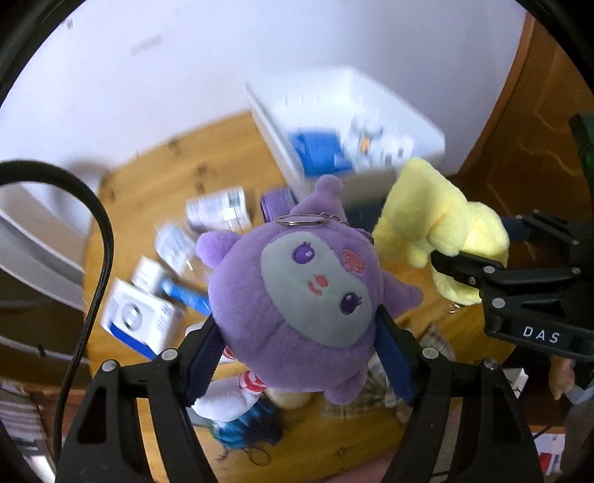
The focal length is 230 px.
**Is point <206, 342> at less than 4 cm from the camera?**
nope

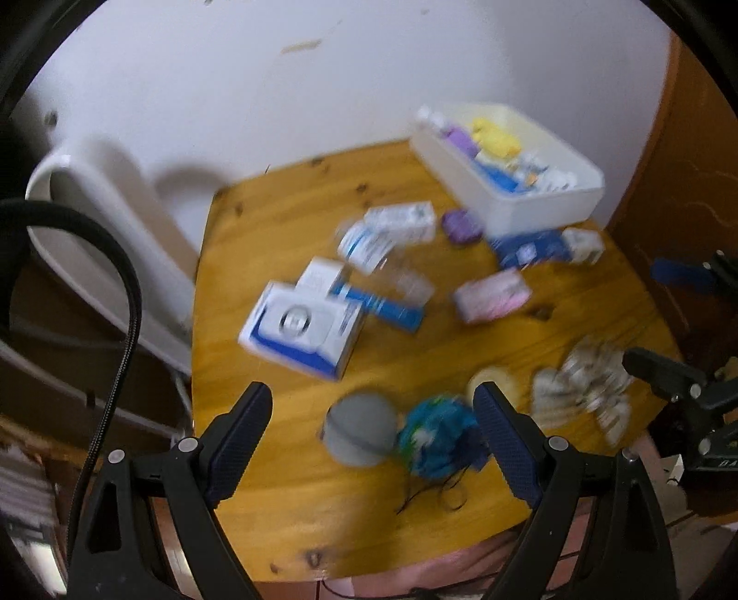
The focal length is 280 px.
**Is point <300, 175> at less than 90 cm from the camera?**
yep

